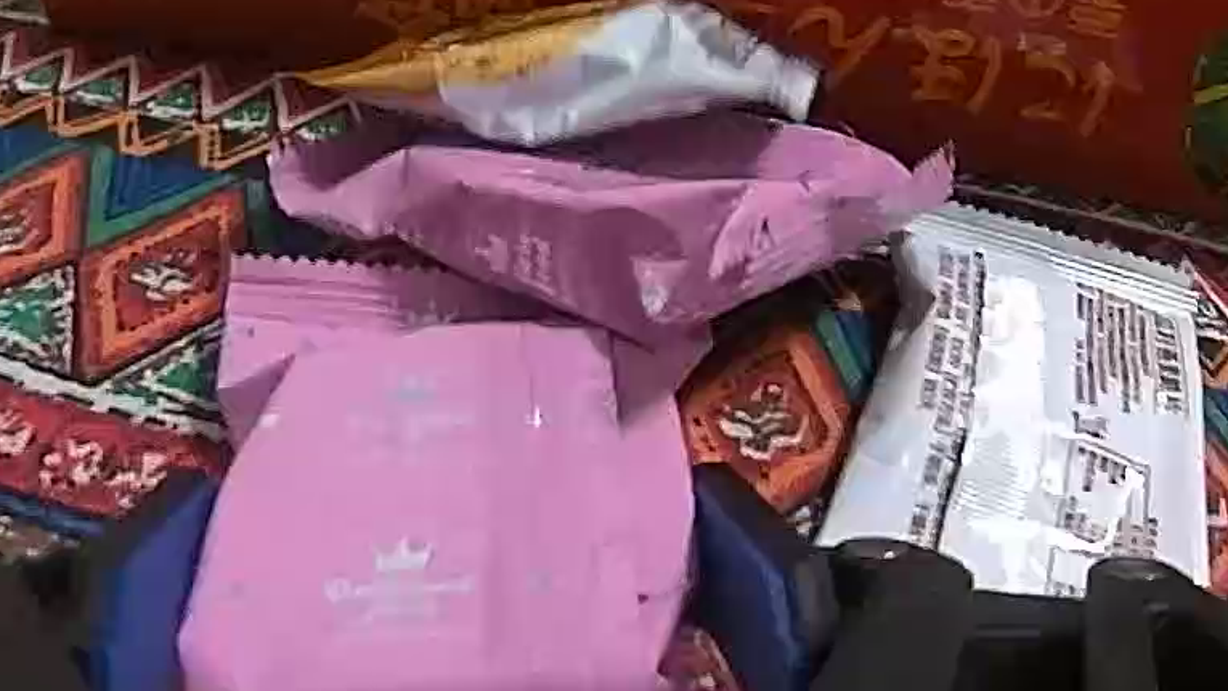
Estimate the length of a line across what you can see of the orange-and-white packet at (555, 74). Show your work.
Real size ≈ 7.1 cm
Endpoints: (348, 97), (782, 51)
Size in pixels = √((782 − 348)² + (97 − 51)²) = 436 px
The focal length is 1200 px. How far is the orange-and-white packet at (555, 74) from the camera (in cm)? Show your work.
Distance from the camera = focal length × real size ÷ size in pixels = 1200 × 7.1 ÷ 436 = 19.5 cm
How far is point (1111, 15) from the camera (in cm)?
19.4
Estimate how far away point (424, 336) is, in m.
0.154
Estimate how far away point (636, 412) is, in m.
0.147
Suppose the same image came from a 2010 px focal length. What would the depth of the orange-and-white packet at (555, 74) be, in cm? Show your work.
Distance from the camera = focal length × real size ÷ size in pixels = 2010 × 7.1 ÷ 436 = 32.7 cm
